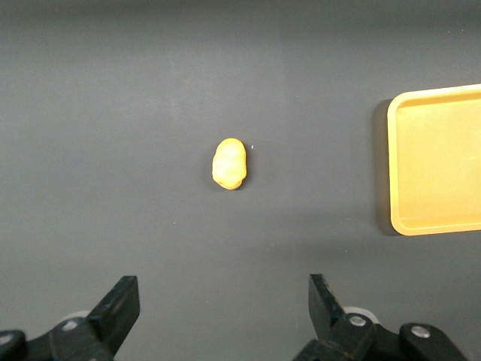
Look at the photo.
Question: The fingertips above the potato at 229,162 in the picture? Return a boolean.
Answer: false

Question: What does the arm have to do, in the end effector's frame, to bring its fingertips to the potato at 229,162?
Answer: left by 1.4 centimetres / up by 6.8 centimetres / forward by 37.0 centimetres

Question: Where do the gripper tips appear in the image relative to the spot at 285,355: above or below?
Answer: above

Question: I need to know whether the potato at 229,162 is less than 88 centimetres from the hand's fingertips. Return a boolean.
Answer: true

